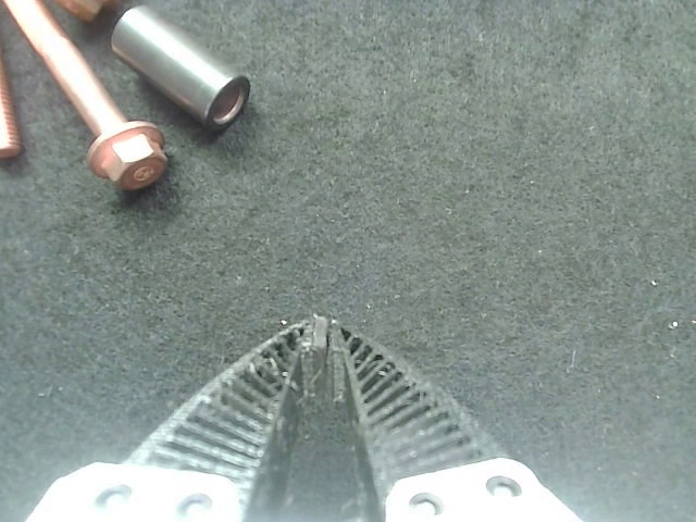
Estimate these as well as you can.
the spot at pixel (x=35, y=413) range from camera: 5.3 in
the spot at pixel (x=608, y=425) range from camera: 5.3 in
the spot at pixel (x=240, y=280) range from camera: 5.5 in
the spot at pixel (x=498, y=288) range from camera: 5.5 in
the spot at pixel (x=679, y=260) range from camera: 5.5 in
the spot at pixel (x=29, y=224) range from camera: 5.5 in
